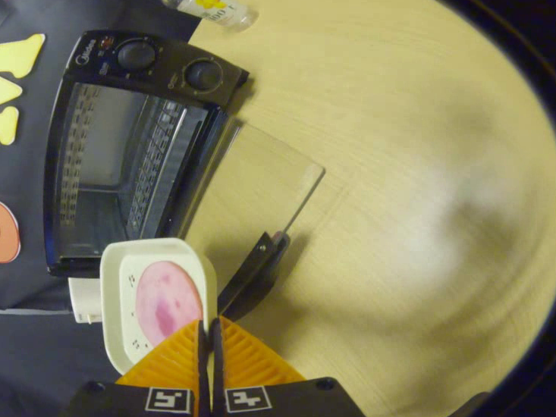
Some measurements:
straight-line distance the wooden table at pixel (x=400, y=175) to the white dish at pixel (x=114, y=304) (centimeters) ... 30
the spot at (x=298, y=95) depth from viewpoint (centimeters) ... 23
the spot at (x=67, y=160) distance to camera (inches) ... 7
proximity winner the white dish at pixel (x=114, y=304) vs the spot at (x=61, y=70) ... white dish at pixel (x=114, y=304)
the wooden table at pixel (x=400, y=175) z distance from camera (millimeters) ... 167
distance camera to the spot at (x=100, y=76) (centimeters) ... 14
